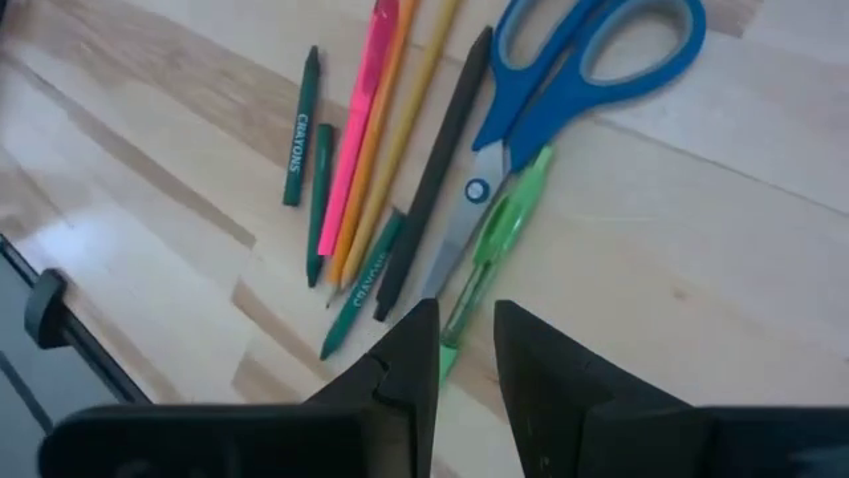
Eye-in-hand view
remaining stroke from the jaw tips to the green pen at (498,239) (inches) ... 3.1
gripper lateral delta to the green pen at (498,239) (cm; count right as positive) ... 2.1
